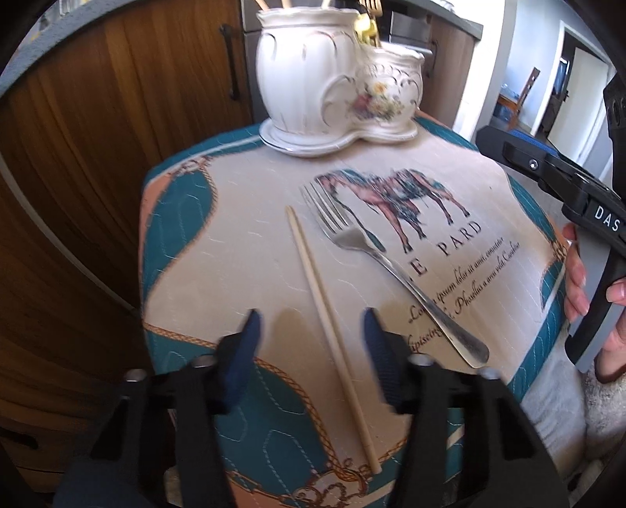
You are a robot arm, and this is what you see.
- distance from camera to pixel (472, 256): 17 centimeters
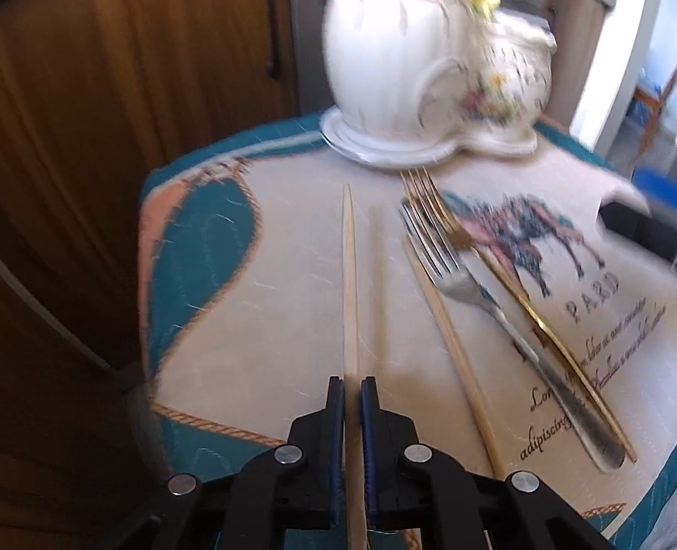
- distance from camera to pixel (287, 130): 27 centimeters
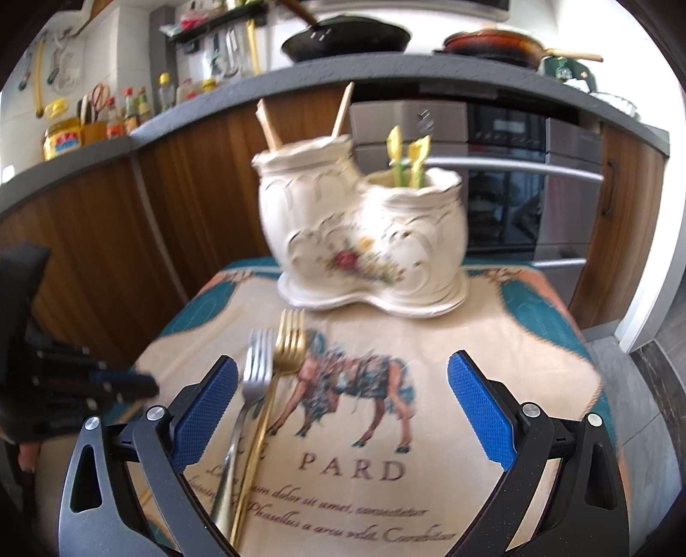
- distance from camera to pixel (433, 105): 36 centimeters
